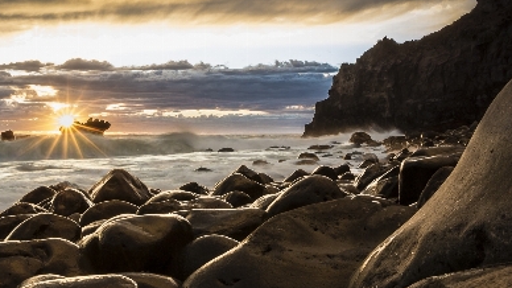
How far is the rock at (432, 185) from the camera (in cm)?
371.7
